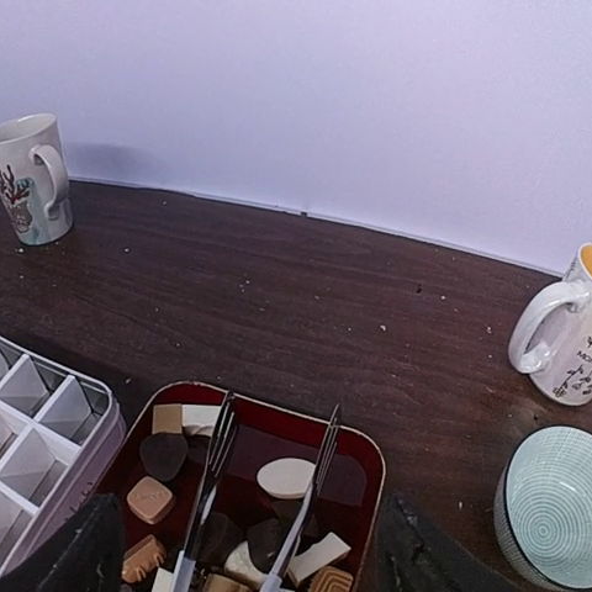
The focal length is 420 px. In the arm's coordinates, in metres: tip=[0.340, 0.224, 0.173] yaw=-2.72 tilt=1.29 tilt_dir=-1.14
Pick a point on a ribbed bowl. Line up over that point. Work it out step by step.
Ribbed bowl: pixel (569, 506)
Spot straight below the gripper: below the picture
Error right in the picture: about 0.220 m
Error up in the picture: about 0.024 m
Picture right, in the arm's axes = (cos(yaw), sin(yaw)) = (cos(-2.72), sin(-2.72)) = (-0.912, -0.409)
Picture up, in the arm's axes = (-sin(yaw), cos(yaw)) = (0.409, -0.912)
Move = error right * picture right + error up * picture up = 0.220 * (-0.912, -0.409) + 0.024 * (0.409, -0.912) = (-0.191, -0.112) m
Target = tip + move = (0.340, 0.224) + (-0.191, -0.112) = (0.149, 0.112) m
Length of the move = sqrt((-0.191)^2 + (-0.112)^2) = 0.221 m
Lined up to begin with (within 0.02 m)? 0.221 >= 0.02, so no
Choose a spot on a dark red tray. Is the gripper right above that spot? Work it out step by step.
Dark red tray: pixel (365, 450)
Spot straight below the gripper: below the picture
Error right in the picture: about 0.077 m
Error up in the picture: about 0.095 m
Picture right, in the arm's axes = (cos(yaw), sin(yaw)) = (cos(-2.72), sin(-2.72)) = (-0.912, -0.409)
Picture up, in the arm's axes = (-sin(yaw), cos(yaw)) = (0.409, -0.912)
Move = error right * picture right + error up * picture up = 0.077 * (-0.912, -0.409) + 0.095 * (0.409, -0.912) = (-0.031, -0.118) m
Target = tip + move = (0.340, 0.224) + (-0.031, -0.118) = (0.309, 0.106) m
Length of the move = sqrt((-0.031)^2 + (-0.118)^2) = 0.122 m
Lined up (within 0.02 m)? 0.122 >= 0.02, so no
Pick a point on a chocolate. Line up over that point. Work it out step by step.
Chocolate: pixel (287, 476)
Spot straight below the gripper: below the picture
Error right in the picture: about 0.022 m
Error up in the picture: about 0.077 m
Picture right, in the arm's axes = (cos(yaw), sin(yaw)) = (cos(-2.72), sin(-2.72)) = (-0.912, -0.409)
Picture up, in the arm's axes = (-sin(yaw), cos(yaw)) = (0.409, -0.912)
Move = error right * picture right + error up * picture up = 0.022 * (-0.912, -0.409) + 0.077 * (0.409, -0.912) = (0.011, -0.079) m
Target = tip + move = (0.340, 0.224) + (0.011, -0.079) = (0.351, 0.145) m
Length of the move = sqrt(0.011^2 + (-0.079)^2) = 0.080 m
Lined up to begin with (within 0.02 m)? 0.080 >= 0.02, so no
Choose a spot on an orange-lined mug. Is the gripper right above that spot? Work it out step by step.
Orange-lined mug: pixel (575, 323)
Spot straight below the gripper: below the picture
Error right in the picture: about 0.250 m
Error up in the picture: about 0.140 m
Picture right, in the arm's axes = (cos(yaw), sin(yaw)) = (cos(-2.72), sin(-2.72)) = (-0.912, -0.409)
Picture up, in the arm's axes = (-sin(yaw), cos(yaw)) = (0.409, -0.912)
Move = error right * picture right + error up * picture up = 0.250 * (-0.912, -0.409) + 0.140 * (0.409, -0.912) = (-0.171, -0.230) m
Target = tip + move = (0.340, 0.224) + (-0.171, -0.230) = (0.169, -0.006) m
Length of the move = sqrt((-0.171)^2 + (-0.230)^2) = 0.287 m
Lined up (within 0.02 m)? 0.287 >= 0.02, so no
